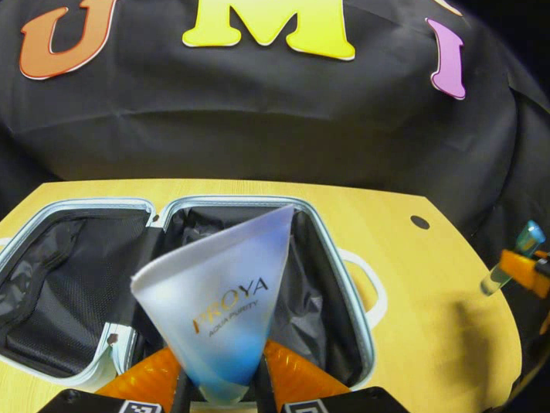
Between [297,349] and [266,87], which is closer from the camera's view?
[297,349]

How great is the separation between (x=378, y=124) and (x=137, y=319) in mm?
602

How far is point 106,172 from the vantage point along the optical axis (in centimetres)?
47.2

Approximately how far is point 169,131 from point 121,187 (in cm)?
18.2

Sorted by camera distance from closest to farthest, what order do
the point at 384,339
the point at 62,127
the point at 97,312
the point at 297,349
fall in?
the point at 97,312 → the point at 297,349 → the point at 384,339 → the point at 62,127

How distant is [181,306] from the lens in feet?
0.206

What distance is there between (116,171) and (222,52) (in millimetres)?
379

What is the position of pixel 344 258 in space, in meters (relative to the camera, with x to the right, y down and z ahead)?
(0.101, 0.080, 0.332)

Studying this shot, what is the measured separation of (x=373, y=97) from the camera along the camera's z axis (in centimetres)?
47.1

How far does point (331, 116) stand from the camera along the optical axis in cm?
48.9

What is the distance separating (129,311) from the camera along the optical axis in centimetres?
16.6

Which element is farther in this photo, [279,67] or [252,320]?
[279,67]

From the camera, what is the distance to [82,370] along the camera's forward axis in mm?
108

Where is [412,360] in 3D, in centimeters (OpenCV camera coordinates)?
(20.2, 21.7, 22.9)

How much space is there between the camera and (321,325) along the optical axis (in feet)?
0.785

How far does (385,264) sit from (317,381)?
0.352m

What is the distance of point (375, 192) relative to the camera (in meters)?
0.616

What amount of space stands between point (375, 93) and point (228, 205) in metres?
0.430

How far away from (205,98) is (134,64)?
0.568ft

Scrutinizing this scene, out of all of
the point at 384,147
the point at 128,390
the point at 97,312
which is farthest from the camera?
the point at 384,147

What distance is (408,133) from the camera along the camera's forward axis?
53.3 cm

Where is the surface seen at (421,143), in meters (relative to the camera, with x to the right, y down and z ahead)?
(0.396, -0.199, 0.551)

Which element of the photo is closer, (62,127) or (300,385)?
(300,385)
